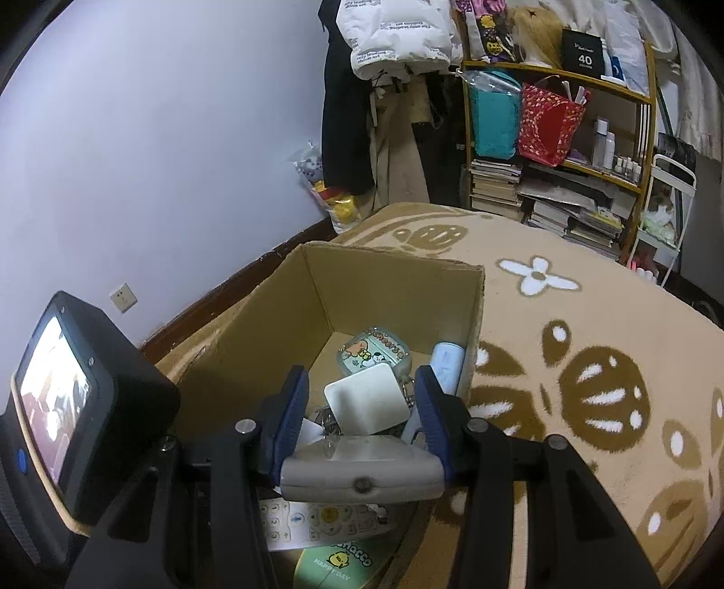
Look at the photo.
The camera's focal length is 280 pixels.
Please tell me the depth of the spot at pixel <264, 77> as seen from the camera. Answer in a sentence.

The photo places the spot at pixel <264, 77> at a depth of 746 mm.

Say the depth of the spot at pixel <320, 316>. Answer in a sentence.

Measured from the camera, the spot at pixel <320, 316> is 254 mm away.

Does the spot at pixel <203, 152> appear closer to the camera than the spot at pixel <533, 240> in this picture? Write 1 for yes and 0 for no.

0

